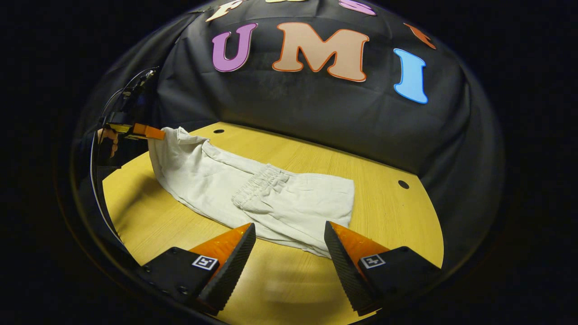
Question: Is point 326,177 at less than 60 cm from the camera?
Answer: yes

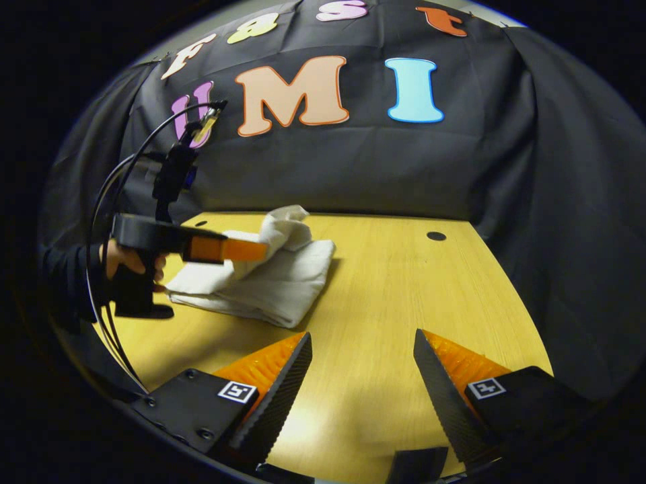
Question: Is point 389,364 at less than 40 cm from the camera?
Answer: yes

